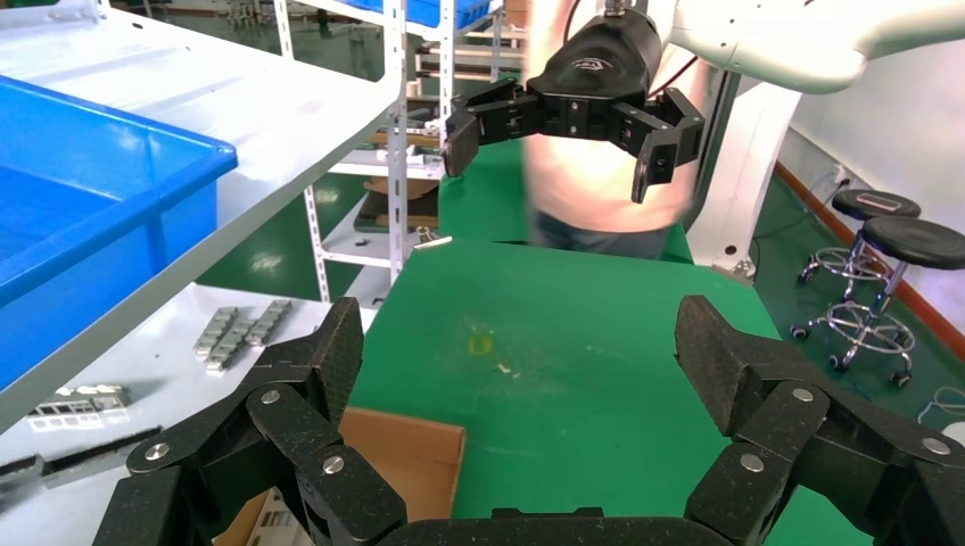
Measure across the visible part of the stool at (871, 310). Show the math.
Real size ≈ 62.1 cm
Edge pixels: (842, 370), (917, 218)
Size in the image = √((917 - 842)² + (370 - 218)²) = 169 px
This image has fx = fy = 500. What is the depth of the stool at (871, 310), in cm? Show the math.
Depth = focal length × real size / size in the image = 500 × 62.1 / 169 = 183.7 cm
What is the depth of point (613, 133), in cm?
30.9
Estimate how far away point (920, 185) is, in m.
2.29
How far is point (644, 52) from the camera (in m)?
0.35
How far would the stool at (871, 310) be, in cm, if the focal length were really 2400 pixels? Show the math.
Depth = focal length × real size / size in the image = 2400 × 62.1 / 169 = 881.9 cm
